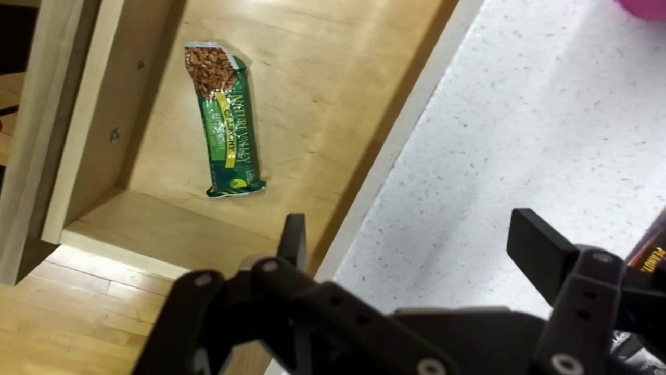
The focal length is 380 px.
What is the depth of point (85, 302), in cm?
119.9
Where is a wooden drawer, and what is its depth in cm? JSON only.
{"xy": [336, 53], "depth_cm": 33.5}
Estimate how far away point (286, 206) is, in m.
0.38
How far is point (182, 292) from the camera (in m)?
0.10
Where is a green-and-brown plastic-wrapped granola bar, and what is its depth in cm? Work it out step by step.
Position in the image: (216, 69)
Edge pixels: (212, 43), (237, 195)
Apparent size = √((237 - 212)² + (195 - 43)²) = 154 px
Real size ≈ 13.2 cm
Distance from the camera = focal length × real size / apparent size = 380 × 13.2 / 154 = 32.6 cm
